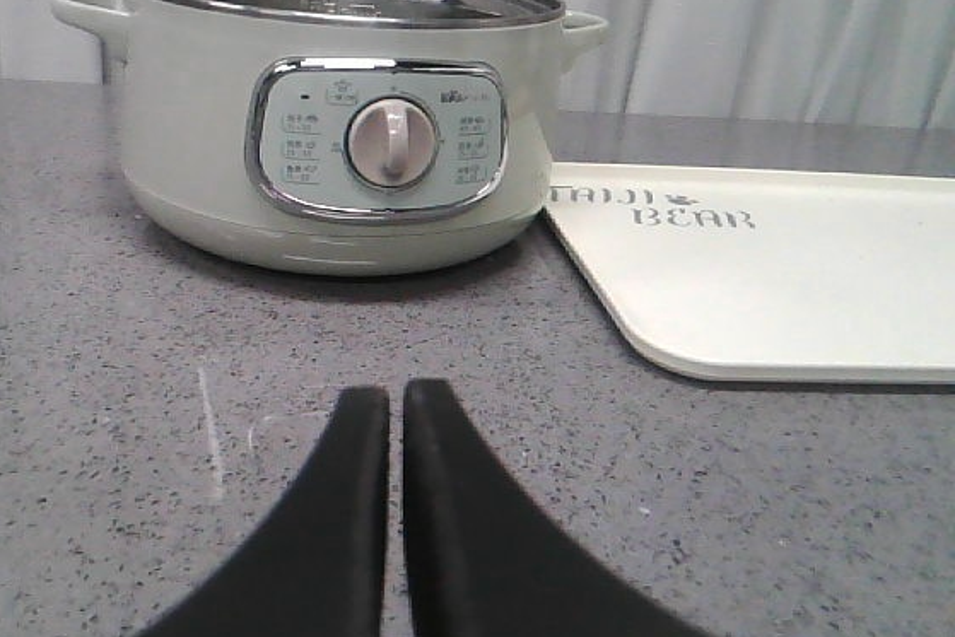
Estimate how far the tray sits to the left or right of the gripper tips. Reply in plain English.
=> 193 millimetres right or so.
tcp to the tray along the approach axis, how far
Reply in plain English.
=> About 318 millimetres.
